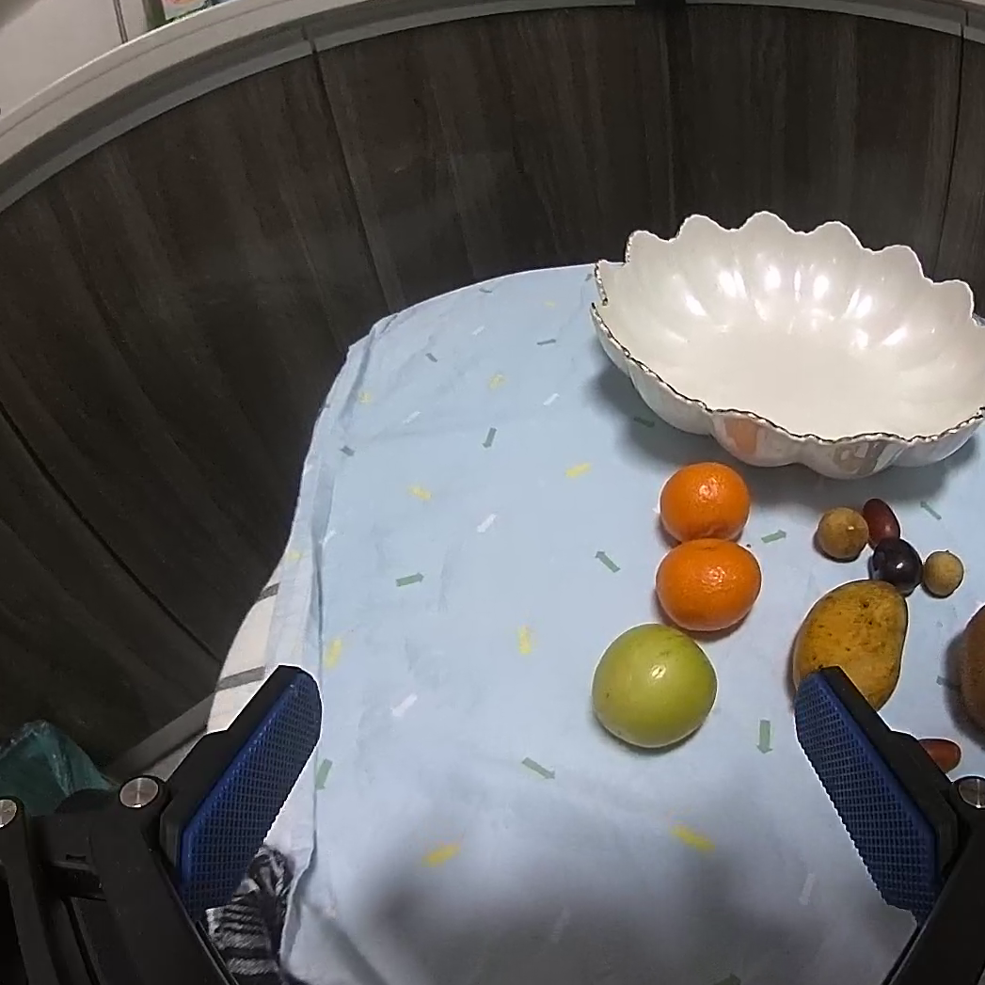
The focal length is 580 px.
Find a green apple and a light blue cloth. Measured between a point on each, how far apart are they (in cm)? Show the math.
Green apple: pixel (656, 679), depth ≈ 20.0 cm
Light blue cloth: pixel (530, 900), depth ≈ 18.1 cm
Gap in the image plane ≈ 9.7 cm
Depth gap = 20.0 − 18.1 = 1.9 cm
Distance = √(gap in the image plane² + depth gap²) = √(9.7² + 1.9²) = 9.9 cm
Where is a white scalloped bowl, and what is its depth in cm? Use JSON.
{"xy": [812, 348], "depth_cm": 38.9}
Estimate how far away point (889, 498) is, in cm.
29.3
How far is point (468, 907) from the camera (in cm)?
18.1
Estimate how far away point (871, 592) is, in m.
0.226
